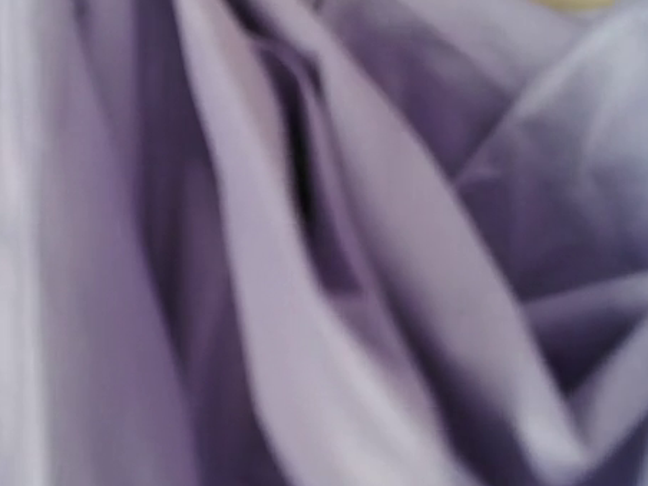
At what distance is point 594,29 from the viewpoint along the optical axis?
143 millimetres

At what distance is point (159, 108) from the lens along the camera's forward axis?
149 mm

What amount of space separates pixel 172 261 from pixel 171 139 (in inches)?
1.01

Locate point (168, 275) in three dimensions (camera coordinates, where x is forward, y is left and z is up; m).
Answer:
(0.147, 0.032, -0.007)

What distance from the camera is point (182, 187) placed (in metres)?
0.150

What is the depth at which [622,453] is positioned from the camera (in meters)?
0.139

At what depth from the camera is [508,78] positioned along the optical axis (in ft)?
0.493

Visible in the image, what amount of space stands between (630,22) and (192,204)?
0.097m

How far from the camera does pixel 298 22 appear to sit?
0.470 ft

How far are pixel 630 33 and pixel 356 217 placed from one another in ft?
0.223

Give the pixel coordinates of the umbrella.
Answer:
(245, 238)

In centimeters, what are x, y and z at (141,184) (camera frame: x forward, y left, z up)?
(14.6, 3.7, 1.2)

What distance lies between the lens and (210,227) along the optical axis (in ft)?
0.489

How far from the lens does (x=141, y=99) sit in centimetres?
14.8
